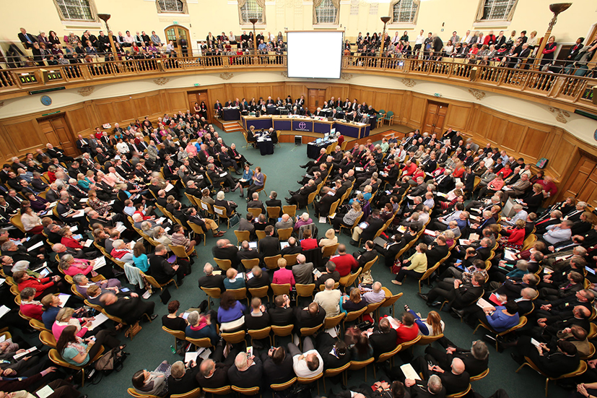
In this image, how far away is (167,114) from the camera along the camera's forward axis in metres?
15.7

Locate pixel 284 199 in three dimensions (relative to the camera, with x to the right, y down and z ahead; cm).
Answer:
(-55, 3, 978)

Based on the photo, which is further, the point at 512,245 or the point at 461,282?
the point at 512,245

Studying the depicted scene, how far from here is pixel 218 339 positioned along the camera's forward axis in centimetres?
470

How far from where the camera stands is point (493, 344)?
503cm

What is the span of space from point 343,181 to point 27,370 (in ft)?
27.5

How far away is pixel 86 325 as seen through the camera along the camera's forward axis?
4617 millimetres

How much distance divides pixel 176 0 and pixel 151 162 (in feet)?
45.9

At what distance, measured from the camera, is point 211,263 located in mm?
6938

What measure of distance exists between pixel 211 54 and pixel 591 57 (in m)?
18.1

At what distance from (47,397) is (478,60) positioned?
55.9 feet

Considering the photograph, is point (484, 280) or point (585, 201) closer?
point (484, 280)

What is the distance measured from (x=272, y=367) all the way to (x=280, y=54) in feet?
61.5

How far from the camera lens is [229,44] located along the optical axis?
17.6 meters

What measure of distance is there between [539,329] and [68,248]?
9.91 metres

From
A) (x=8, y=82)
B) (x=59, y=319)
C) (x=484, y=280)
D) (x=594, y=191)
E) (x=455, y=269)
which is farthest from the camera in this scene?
(x=8, y=82)

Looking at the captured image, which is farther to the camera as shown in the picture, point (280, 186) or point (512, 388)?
point (280, 186)

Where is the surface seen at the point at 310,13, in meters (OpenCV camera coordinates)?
(0.95, -14.34, 19.97)

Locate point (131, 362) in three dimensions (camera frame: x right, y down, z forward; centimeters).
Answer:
(-307, 299, 473)

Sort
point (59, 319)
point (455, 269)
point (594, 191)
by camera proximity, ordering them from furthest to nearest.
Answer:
point (594, 191) > point (455, 269) > point (59, 319)

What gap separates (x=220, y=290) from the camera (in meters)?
5.29

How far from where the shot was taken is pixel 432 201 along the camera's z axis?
7.66 meters

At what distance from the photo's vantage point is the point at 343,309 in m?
4.97
